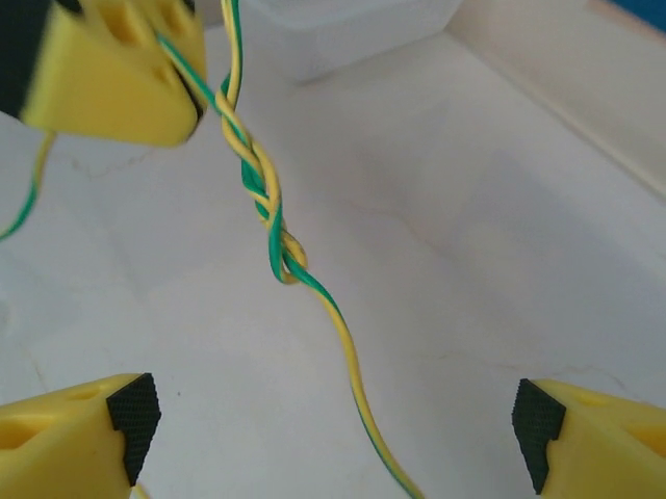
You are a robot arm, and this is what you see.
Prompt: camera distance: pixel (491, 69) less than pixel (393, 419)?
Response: no

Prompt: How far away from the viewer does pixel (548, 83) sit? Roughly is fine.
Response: 56 cm, roughly.

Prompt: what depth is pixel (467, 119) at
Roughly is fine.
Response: That's 53 cm.

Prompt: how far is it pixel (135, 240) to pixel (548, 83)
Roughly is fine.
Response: Roughly 56 cm.

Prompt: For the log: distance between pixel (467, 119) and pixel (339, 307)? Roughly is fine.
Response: Somewhere around 32 cm.

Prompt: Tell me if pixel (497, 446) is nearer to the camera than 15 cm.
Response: no

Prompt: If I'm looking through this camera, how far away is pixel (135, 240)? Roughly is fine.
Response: Pixel (135, 240) sits about 40 cm away.

